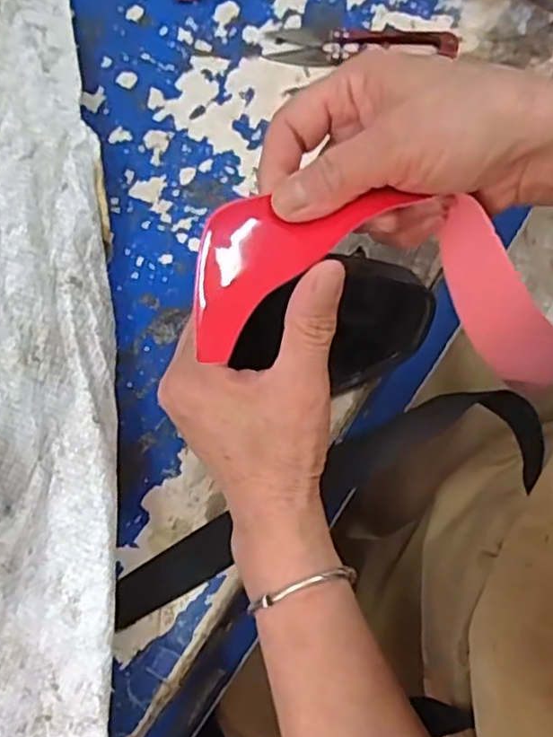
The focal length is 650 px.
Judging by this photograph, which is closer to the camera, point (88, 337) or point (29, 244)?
point (88, 337)

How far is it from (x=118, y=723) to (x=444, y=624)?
0.192 metres

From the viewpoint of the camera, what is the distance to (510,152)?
0.859 ft

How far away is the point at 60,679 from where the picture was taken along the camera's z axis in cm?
27.4

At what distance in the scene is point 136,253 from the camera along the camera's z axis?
0.393 meters

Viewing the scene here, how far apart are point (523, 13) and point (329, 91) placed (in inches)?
8.93

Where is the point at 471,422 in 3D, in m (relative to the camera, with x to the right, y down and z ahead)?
(0.131, 0.038, 0.433)

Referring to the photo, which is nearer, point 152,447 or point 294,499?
point 294,499

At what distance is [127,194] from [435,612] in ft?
1.037

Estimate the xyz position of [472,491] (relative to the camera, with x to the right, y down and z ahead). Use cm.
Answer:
(12.5, 7.9, 40.6)

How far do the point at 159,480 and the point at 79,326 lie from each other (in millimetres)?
91

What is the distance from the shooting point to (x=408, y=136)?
0.258 metres

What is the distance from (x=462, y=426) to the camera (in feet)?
1.451

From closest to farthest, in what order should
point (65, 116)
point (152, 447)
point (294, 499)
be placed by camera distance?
point (294, 499), point (152, 447), point (65, 116)

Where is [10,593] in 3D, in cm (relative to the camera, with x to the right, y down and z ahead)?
(-13.1, 11.1, 30.7)

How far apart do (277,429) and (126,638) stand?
14.3 cm

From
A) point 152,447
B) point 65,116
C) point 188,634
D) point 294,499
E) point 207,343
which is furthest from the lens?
point 65,116

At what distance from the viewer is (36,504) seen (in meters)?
0.317

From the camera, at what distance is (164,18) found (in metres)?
0.446

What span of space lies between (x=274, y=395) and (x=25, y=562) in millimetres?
151

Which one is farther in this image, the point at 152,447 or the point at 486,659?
the point at 152,447

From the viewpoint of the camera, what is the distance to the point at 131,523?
340 mm

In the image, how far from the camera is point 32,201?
385 millimetres
